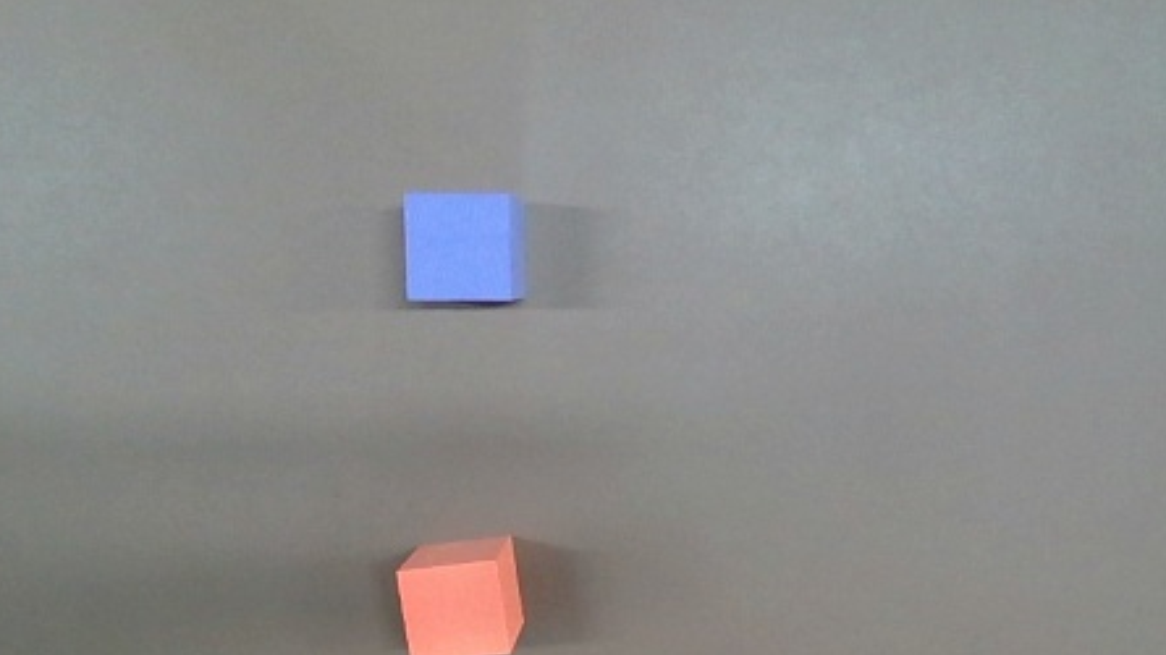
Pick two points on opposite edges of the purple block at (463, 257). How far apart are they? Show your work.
Physical size ≈ 6.1 cm
Edge pixels: (463, 192), (463, 302)
Size in the image = 302 - 192 = 110 px
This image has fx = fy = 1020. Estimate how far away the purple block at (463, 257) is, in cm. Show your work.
Distance = focal length × physical size / size in the image = 1020 × 6.1 / 110 = 56.6 cm
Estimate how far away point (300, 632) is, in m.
0.68
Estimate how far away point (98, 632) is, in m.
0.69
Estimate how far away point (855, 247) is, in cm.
62.4
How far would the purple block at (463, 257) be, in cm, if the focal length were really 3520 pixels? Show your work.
Distance = focal length × physical size / size in the image = 3520 × 6.1 / 110 = 195.2 cm
